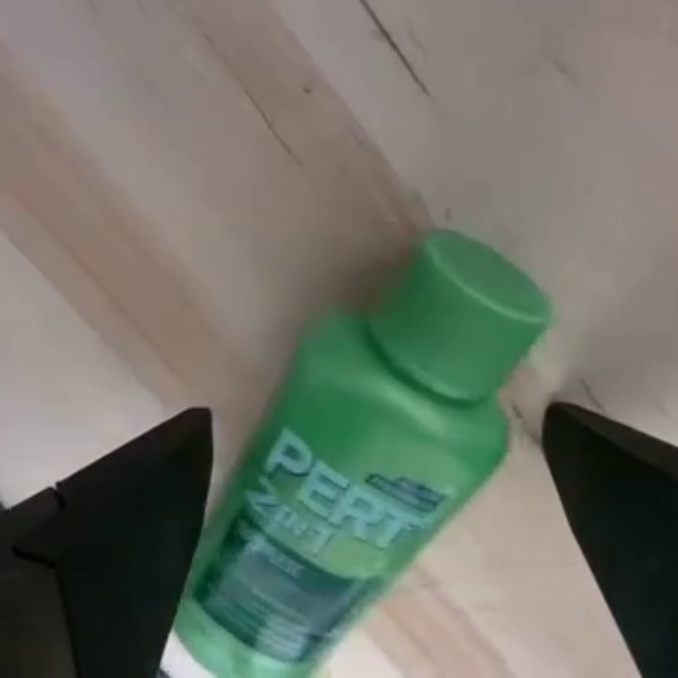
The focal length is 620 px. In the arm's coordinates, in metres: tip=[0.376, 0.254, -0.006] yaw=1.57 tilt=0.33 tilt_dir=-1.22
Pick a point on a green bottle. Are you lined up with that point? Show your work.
Green bottle: at (353, 500)
Where the gripper would land: (398, 438)
Error right in the image ≈ -0.002 m
Error up in the image ≈ 0.005 m (measured parallel to the ground, though from here the point appears below the landing spot)
Image right, in the arm's axes = (cos(yaw), sin(yaw)) = (cos(1.57), sin(1.57)) = (0.001, 1.000)
Image up, in the arm's axes = (-sin(yaw), cos(yaw)) = (-1.000, 0.001)
Move = error right × image right + error up × image up = -0.002 × (0.001, 1.000) + 0.005 × (-1.000, 0.001) = (-0.005, -0.002) m
Target = tip + move = (0.376, 0.254) + (-0.005, -0.002) = (0.371, 0.252) m
Distance to move = √((-0.005)² + (-0.002)²) = 0.005 m
Lined up (within 0.02 m)? 0.005 < 0.02, so yes
